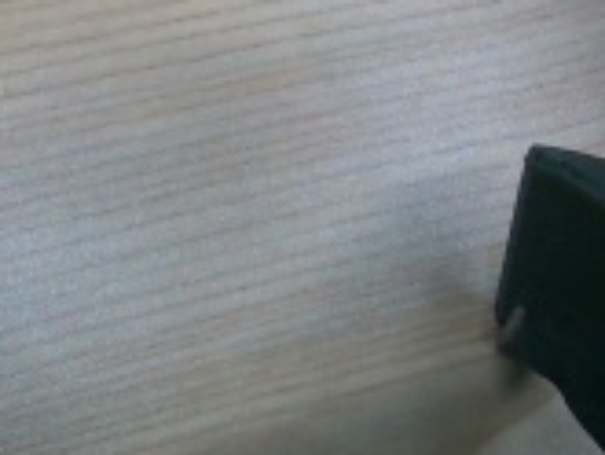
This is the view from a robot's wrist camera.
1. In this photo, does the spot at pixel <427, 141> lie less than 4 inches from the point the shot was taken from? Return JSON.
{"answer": false}
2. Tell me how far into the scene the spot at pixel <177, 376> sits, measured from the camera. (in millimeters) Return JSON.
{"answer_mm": 135}
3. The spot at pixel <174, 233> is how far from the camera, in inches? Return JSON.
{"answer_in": 5.5}
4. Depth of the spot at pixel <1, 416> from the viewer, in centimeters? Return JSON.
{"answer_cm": 12.6}
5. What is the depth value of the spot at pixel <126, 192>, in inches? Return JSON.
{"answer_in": 5.5}
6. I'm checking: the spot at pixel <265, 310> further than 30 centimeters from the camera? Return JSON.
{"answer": false}
